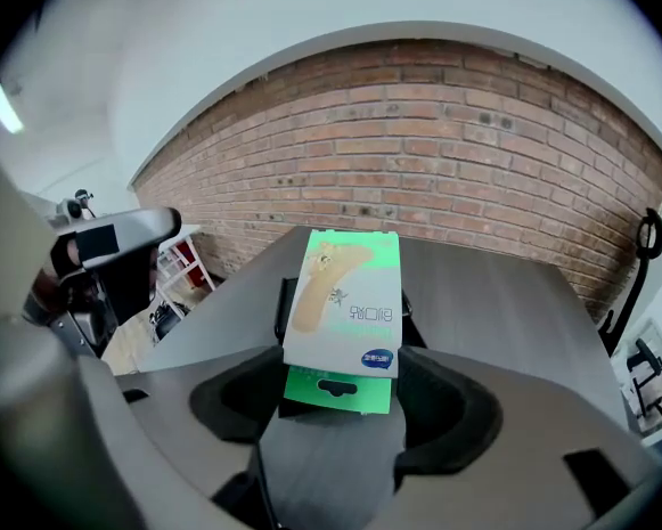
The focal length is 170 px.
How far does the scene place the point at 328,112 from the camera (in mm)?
478

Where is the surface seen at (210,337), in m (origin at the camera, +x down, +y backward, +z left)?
(0.167, -0.338, 0.278)

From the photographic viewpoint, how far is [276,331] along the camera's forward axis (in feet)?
0.898

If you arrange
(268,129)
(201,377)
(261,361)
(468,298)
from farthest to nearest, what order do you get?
(268,129) → (468,298) → (261,361) → (201,377)

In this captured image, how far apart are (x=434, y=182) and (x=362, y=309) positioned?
579 mm

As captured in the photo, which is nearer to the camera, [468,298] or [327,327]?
[327,327]

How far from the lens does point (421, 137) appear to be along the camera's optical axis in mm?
414

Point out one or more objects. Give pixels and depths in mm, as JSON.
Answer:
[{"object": "package", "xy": [344, 300], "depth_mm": 97}, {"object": "container", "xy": [285, 302], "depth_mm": 327}]

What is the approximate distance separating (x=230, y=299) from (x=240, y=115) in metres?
0.805

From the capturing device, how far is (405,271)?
468mm

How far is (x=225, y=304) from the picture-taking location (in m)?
0.421

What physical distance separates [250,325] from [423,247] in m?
0.581

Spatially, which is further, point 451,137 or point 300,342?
point 451,137

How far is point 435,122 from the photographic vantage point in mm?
369

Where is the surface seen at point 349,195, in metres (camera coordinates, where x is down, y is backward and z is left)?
(-0.269, -0.632, -0.068)

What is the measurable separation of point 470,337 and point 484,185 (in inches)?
18.72

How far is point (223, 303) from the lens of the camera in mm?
424

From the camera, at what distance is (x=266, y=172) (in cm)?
72.4
